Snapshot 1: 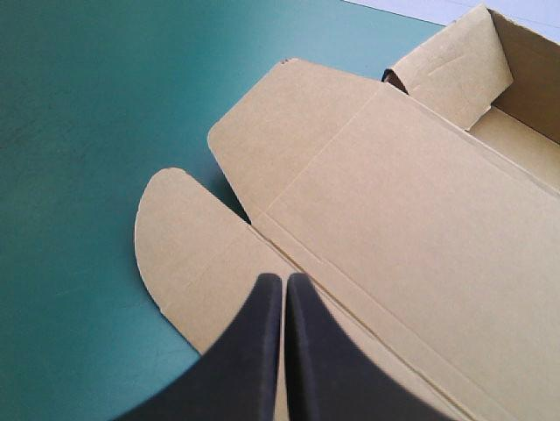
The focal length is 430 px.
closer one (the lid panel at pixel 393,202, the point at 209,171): the lid panel at pixel 393,202
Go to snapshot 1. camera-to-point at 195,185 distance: 38.0 cm
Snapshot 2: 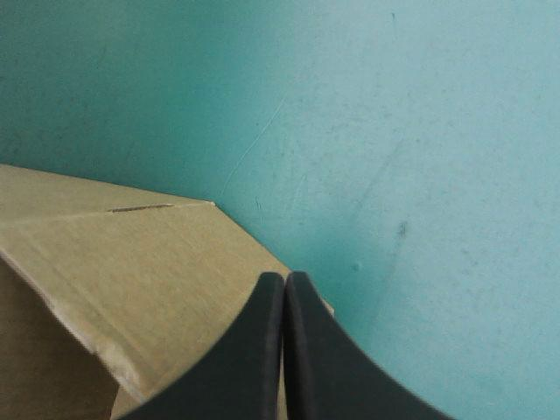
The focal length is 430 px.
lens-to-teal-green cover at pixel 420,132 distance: 28.1 cm
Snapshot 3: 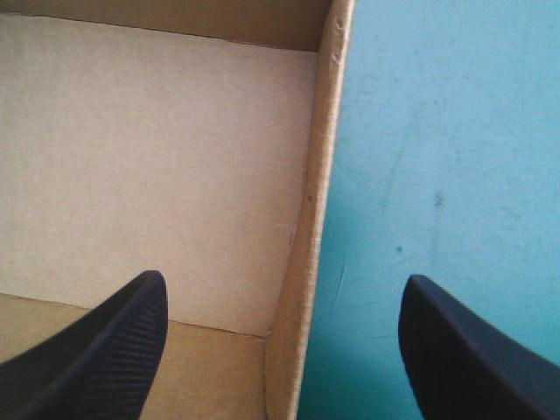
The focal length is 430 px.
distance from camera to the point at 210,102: 26.5 cm
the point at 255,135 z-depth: 26.5 cm
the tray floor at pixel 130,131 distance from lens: 26.8 cm
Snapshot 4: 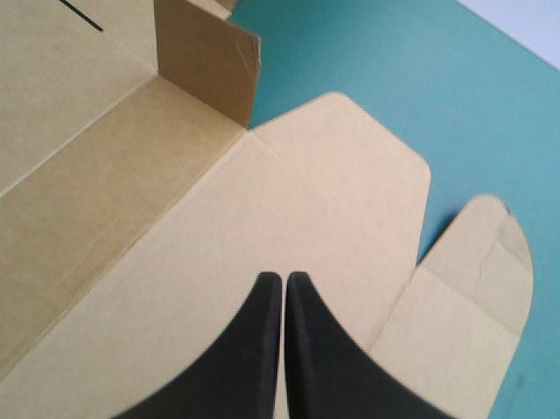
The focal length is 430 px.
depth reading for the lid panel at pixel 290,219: 34.9 cm
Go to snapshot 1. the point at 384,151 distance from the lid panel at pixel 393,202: 4.6 cm
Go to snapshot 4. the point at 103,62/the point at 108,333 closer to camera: the point at 108,333
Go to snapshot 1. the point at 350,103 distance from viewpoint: 39.3 cm
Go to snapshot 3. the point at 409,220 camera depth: 26.3 cm
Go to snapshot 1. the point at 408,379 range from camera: 31.2 cm
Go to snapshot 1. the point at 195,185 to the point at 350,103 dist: 15.8 cm
